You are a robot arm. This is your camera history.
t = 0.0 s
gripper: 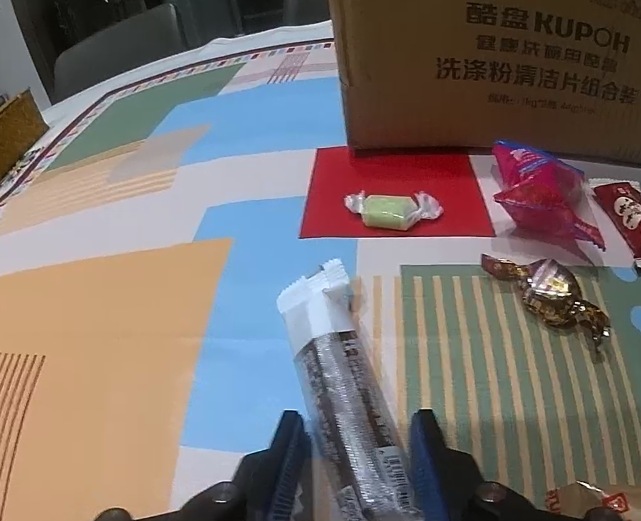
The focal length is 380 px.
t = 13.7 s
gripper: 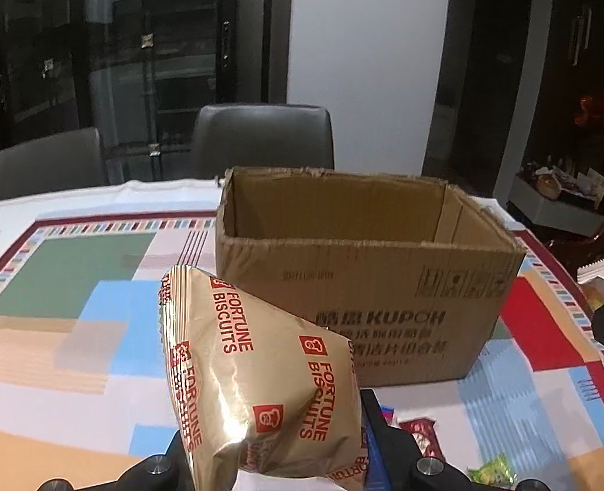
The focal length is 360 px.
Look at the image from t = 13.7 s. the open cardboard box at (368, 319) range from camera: 254 millimeters.
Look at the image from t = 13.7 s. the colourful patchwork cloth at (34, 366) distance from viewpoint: 287 millimeters.
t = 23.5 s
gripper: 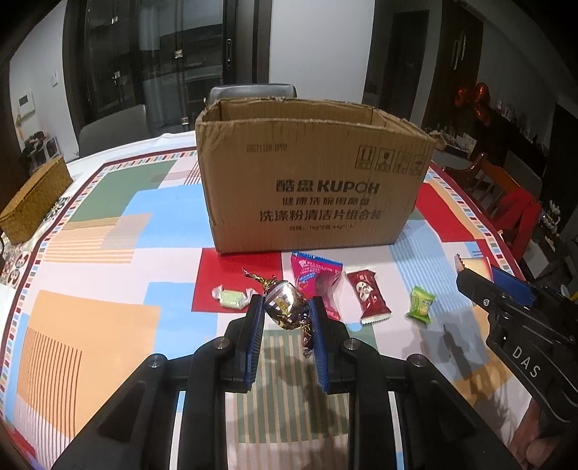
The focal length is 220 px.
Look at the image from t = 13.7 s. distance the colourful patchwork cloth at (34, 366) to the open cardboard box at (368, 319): 338 millimeters.
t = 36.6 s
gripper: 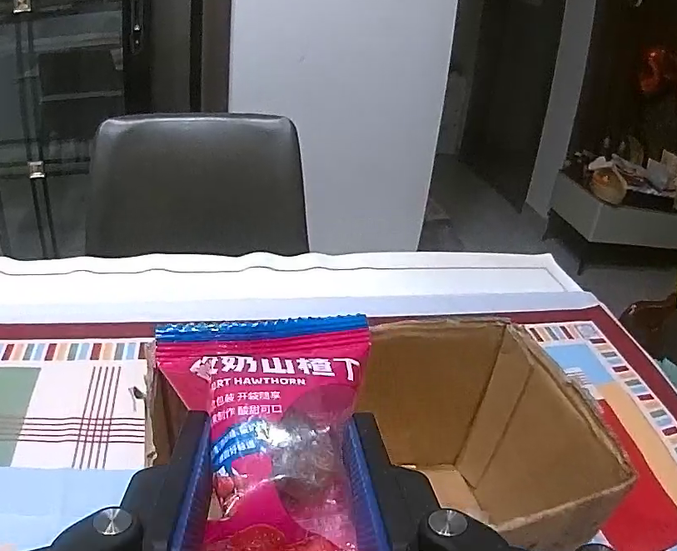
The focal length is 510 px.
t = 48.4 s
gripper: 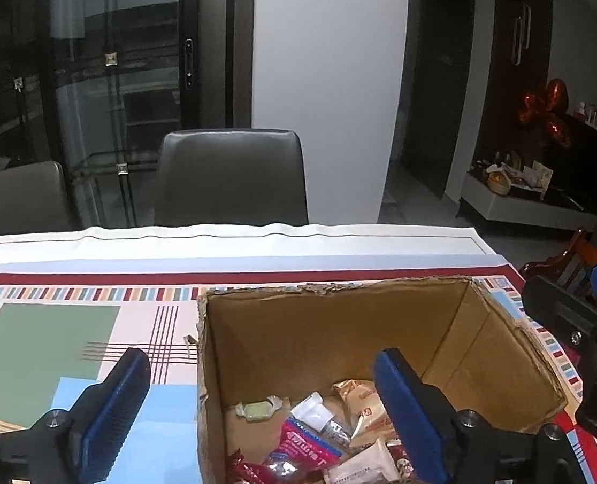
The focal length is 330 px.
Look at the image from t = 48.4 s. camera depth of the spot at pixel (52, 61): 959 millimeters.
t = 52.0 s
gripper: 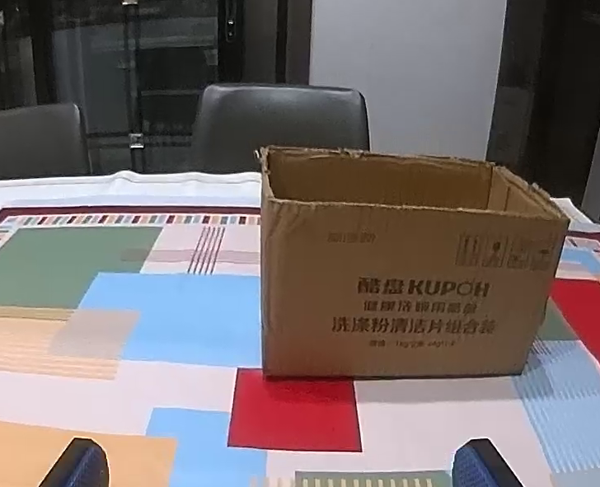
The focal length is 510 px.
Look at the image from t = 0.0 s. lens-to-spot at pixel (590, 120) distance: 184 millimeters.
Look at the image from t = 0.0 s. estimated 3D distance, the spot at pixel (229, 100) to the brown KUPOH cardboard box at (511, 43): 264 millimeters.
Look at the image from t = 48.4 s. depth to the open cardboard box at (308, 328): 247 millimeters.
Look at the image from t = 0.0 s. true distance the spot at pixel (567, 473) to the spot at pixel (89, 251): 276 millimeters.
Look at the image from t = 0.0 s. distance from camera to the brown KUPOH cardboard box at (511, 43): 163 millimeters.
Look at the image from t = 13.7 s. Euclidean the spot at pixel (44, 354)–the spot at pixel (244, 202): 271 millimeters.
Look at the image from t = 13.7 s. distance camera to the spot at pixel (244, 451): 62 millimeters.
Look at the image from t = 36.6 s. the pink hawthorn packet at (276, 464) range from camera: 95 millimeters.
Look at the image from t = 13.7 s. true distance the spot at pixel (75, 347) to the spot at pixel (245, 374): 344 millimeters.
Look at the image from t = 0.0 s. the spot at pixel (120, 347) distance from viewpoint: 160 millimeters.
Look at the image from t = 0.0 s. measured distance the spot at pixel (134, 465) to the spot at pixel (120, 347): 59 millimeters.
